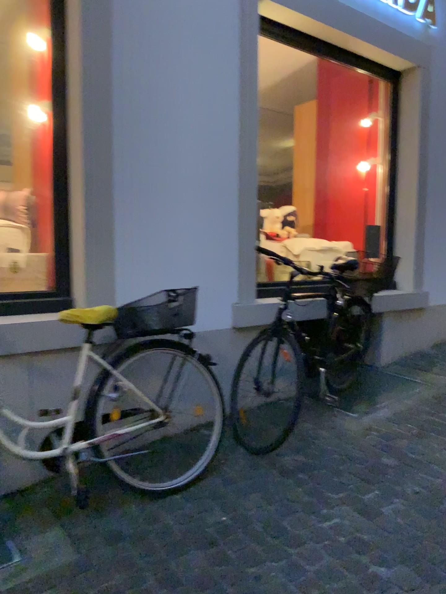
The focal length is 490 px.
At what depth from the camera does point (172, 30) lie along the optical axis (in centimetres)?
270

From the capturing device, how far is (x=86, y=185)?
2543 mm

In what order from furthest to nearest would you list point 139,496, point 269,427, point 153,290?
point 269,427
point 153,290
point 139,496

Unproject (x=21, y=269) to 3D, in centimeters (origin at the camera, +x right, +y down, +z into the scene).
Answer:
(-122, -13, 299)

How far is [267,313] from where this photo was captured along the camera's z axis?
10.6 feet

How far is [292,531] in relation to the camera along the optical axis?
2.01m

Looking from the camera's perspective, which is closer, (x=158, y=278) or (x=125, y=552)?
(x=125, y=552)

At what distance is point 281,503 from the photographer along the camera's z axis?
2201mm

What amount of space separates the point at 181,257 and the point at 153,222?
0.27 metres

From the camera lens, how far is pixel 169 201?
110 inches

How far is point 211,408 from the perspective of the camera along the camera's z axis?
9.75ft

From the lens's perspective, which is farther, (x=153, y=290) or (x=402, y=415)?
(x=402, y=415)

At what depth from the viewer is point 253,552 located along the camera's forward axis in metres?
1.87

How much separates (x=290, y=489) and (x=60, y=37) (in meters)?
2.47

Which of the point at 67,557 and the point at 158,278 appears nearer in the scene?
the point at 67,557

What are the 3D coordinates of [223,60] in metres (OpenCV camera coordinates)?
(0.01, -1.37, 2.94)

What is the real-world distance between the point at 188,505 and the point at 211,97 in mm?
2235

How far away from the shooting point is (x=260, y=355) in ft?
10.3

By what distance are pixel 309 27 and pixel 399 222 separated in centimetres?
181

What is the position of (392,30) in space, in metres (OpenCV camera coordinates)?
(1.36, -2.08, 3.94)

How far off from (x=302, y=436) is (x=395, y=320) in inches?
72.5

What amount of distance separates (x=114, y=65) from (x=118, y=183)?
0.59m

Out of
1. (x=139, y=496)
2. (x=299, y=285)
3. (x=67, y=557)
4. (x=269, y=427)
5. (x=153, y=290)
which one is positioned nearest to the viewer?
(x=67, y=557)
